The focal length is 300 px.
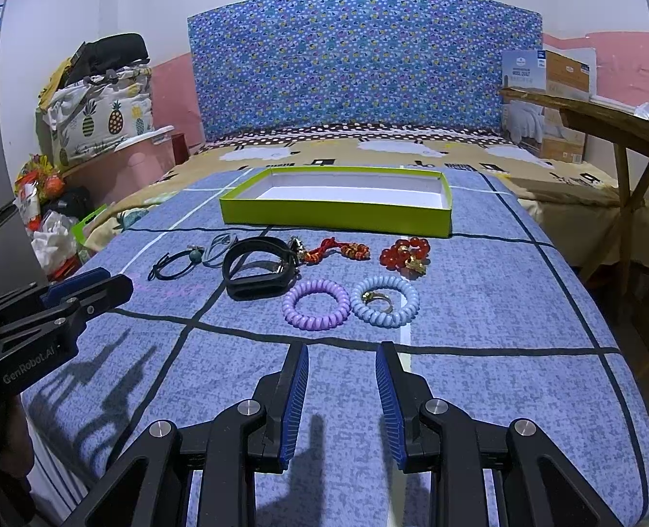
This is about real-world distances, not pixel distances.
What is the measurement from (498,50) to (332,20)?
0.88 m

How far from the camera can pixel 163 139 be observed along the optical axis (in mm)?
1119

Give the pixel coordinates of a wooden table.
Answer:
(632, 126)

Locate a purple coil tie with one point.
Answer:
[315, 309]

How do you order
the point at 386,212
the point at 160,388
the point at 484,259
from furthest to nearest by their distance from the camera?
the point at 386,212
the point at 484,259
the point at 160,388

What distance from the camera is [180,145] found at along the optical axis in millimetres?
1360

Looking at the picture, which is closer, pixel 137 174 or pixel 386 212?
pixel 386 212

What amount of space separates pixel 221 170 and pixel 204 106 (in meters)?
0.87

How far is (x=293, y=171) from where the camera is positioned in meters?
0.47

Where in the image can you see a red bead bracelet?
(404, 253)

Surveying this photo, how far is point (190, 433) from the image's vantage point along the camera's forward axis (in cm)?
6.8

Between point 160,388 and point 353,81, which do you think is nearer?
point 160,388

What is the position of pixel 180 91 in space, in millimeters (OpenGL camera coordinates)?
(-849, 1006, -1374)

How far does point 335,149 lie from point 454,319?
962 millimetres

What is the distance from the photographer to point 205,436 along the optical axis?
0.223 ft

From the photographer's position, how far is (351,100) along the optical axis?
1370 mm

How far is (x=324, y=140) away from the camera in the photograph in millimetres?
1211

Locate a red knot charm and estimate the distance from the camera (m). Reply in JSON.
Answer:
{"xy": [339, 249], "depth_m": 0.293}

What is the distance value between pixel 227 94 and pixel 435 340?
168.4cm

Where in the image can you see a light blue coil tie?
(385,306)

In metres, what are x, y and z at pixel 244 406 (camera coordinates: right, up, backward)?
(-0.023, -0.040, -0.075)

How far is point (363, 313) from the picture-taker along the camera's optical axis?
0.678 feet
